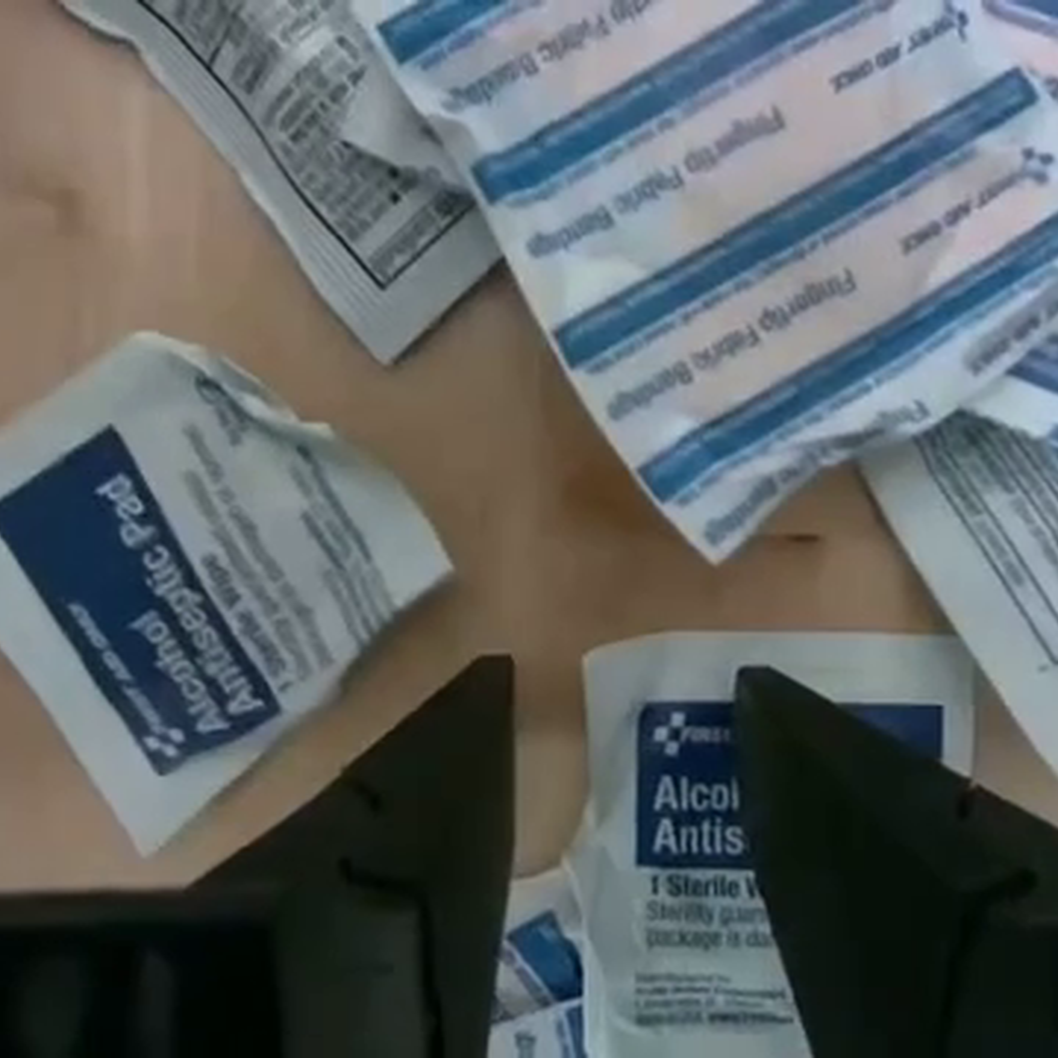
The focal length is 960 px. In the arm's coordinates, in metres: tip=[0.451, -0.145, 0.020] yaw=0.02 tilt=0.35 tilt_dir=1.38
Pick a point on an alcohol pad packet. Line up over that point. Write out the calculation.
Alcohol pad packet: at (689, 839)
Going straight down, the gripper lands at: (631, 704)
Gap right in the picture ≈ 0.006 m
Gap up in the picture ≈ -0.015 m
Picture right, in the arm's axes = (cos(yaw), sin(yaw)) = (cos(0.02), sin(0.02)) = (1.000, 0.020)
Picture up, in the arm's axes = (-sin(yaw), cos(yaw)) = (-0.020, 1.000)
Move = gap right · picture right + gap up · picture up = 0.006 · (1.000, 0.020) + (-0.015) · (-0.020, 1.000) = (0.006, -0.015) m
New position = tip + move = (0.451, -0.145) + (0.006, -0.015) = (0.457, -0.160) m
Distance to move = √(0.006² + (-0.015)²) = 0.016 m
Lined up already (within 0.02 m)? 0.016 < 0.02, so yes
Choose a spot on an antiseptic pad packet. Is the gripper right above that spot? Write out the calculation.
Antiseptic pad packet: at (168, 574)
Going straight down, the gripper lands at: (631, 704)
Gap right in the picture ≈ -0.051 m
Gap up in the picture ≈ 0.016 m
Picture right, in the arm's axes = (cos(yaw), sin(yaw)) = (cos(0.02), sin(0.02)) = (1.000, 0.020)
Picture up, in the arm's axes = (-sin(yaw), cos(yaw)) = (-0.020, 1.000)
Move = gap right · picture right + gap up · picture up = -0.051 · (1.000, 0.020) + 0.016 · (-0.020, 1.000) = (-0.051, 0.015) m
New position = tip + move = (0.451, -0.145) + (-0.051, 0.015) = (0.400, -0.130) m
Distance to move = √((-0.051)² + 0.015²) = 0.053 m
Lined up (within 0.02 m)? 0.053 ≥ 0.02, so no
